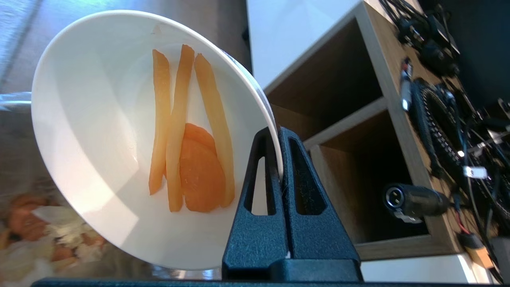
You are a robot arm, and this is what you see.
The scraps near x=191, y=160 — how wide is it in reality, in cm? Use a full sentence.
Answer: The scraps near x=191, y=160 has a width of 2.4 cm.
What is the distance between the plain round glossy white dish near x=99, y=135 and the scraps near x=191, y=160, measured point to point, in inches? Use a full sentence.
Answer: The Euclidean distance from the plain round glossy white dish near x=99, y=135 to the scraps near x=191, y=160 measures 2.0 in.
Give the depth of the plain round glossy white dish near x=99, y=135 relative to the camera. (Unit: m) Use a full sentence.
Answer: The plain round glossy white dish near x=99, y=135 appears at a camera distance of 0.140 m.
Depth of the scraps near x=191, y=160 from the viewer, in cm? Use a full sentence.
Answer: Along the camera's viewing axis, the scraps near x=191, y=160 is 14.5 cm out.
